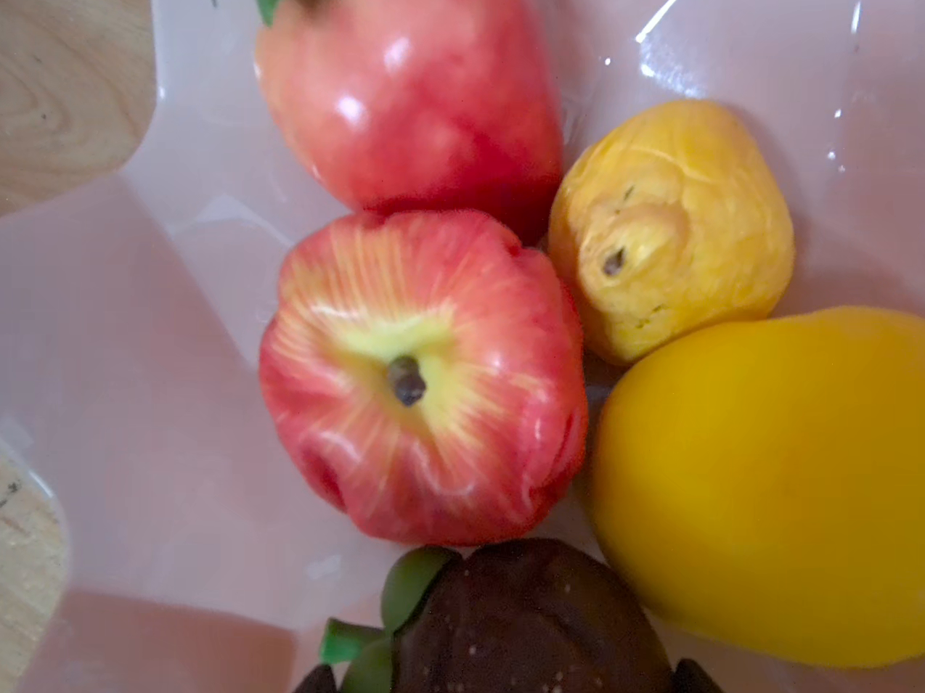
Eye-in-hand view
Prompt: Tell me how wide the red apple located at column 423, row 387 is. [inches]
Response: It measures about 2.4in.

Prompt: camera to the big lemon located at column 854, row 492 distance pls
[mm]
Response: Roughly 75mm.

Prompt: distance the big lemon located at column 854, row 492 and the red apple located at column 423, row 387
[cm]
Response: Roughly 7.2cm.

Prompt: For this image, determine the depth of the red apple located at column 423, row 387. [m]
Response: Somewhere near 0.088m.

